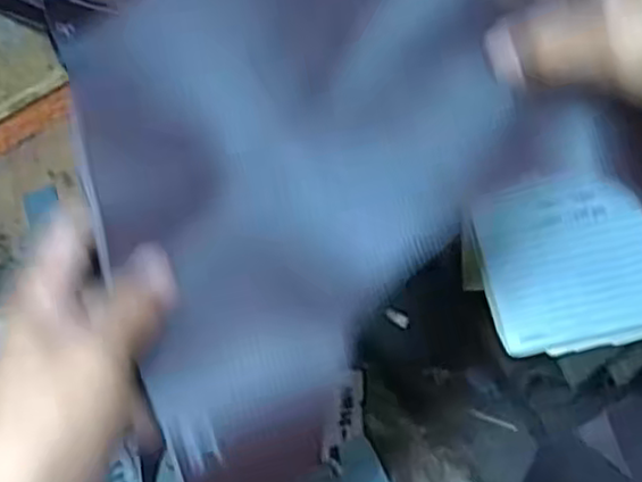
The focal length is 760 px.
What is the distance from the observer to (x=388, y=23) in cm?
32.9

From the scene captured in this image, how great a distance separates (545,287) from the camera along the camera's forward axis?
46.1cm

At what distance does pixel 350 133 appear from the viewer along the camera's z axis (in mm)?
339

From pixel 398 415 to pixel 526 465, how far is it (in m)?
0.096

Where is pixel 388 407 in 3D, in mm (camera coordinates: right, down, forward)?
(50, 123, 570)

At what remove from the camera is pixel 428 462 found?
1.789ft

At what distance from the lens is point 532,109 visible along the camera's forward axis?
315 mm

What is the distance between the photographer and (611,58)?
265mm

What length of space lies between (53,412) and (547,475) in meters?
0.386

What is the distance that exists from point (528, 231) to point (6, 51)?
20.53 inches

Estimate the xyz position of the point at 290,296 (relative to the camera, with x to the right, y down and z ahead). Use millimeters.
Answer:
(-13, 24, 333)

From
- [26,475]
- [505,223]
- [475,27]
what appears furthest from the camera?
[505,223]

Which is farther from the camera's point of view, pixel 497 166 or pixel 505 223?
pixel 505 223

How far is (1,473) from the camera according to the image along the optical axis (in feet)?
0.767

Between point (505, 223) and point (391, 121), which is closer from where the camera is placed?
point (391, 121)

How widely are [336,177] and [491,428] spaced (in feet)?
0.994

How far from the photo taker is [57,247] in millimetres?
299

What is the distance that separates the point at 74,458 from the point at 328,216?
146 mm

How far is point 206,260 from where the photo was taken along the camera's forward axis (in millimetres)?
327

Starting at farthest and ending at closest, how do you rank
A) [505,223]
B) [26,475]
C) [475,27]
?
[505,223] > [475,27] > [26,475]

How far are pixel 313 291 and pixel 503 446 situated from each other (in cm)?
28.2

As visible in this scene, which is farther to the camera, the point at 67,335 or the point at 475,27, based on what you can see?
the point at 475,27

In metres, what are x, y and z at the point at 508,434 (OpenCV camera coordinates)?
(0.135, 0.139, 0.553)
